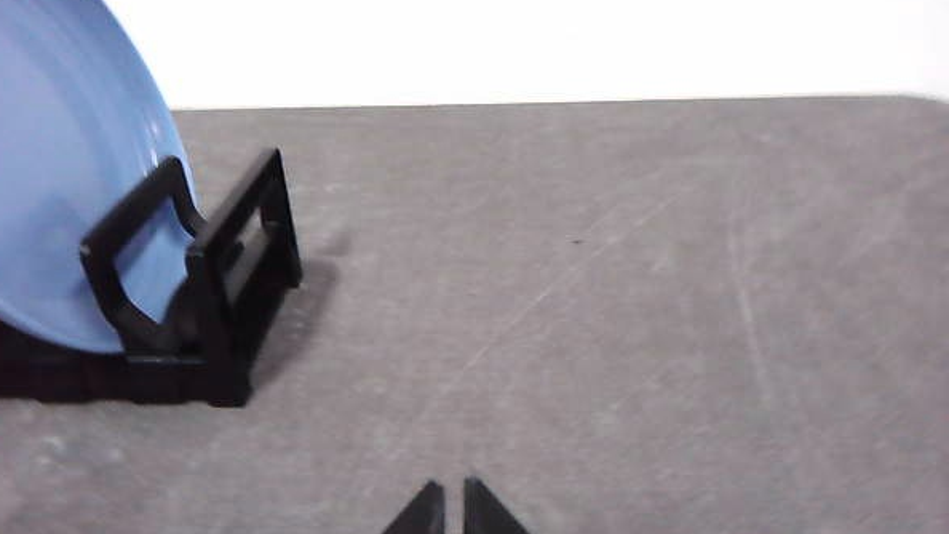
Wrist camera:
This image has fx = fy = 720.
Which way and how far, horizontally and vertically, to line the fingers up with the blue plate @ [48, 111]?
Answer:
7.7 in left, 1.8 in up.
